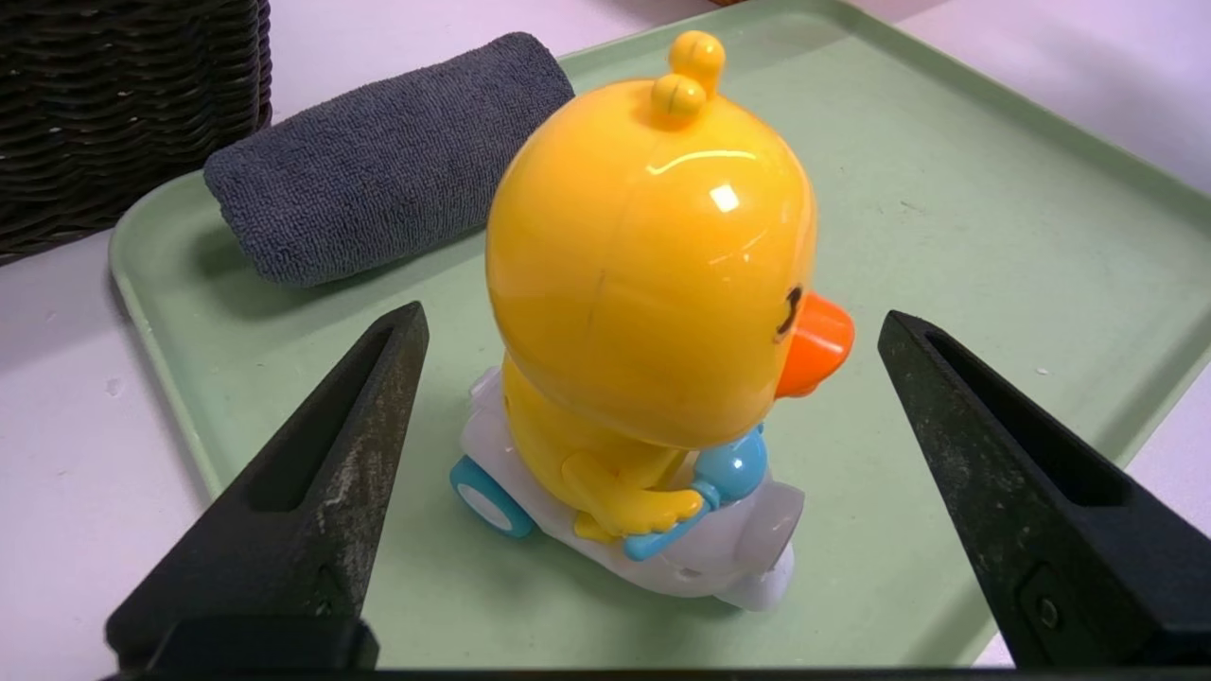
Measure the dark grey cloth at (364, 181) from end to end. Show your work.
True size ≈ 12.1 cm
Opposite edges: (235, 236), (573, 93)
Size in pixels = √((573 − 235)² + (236 − 93)²) = 367 px
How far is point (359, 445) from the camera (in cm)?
8.5
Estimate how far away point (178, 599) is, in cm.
6.2
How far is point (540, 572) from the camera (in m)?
0.156
